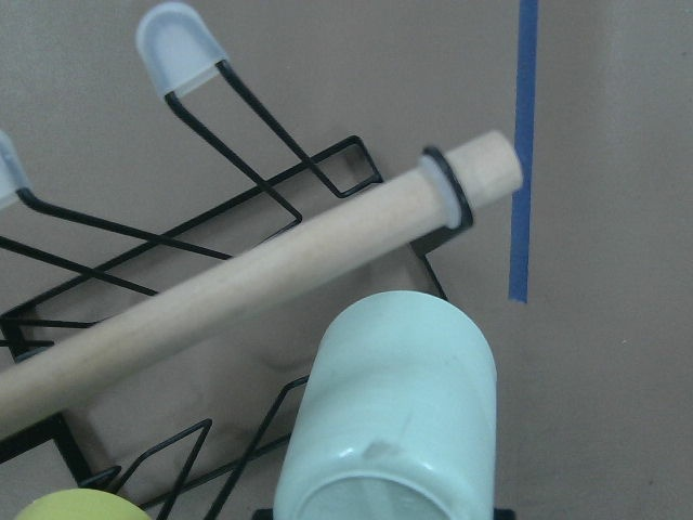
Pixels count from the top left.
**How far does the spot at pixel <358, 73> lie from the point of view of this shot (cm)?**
29 centimeters

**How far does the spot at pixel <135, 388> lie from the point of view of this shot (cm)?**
29 centimeters

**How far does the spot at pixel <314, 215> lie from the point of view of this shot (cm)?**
29 centimeters

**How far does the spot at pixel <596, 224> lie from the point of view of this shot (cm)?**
28 centimeters

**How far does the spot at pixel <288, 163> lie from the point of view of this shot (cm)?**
29 centimeters

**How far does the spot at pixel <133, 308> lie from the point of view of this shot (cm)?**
11 centimeters

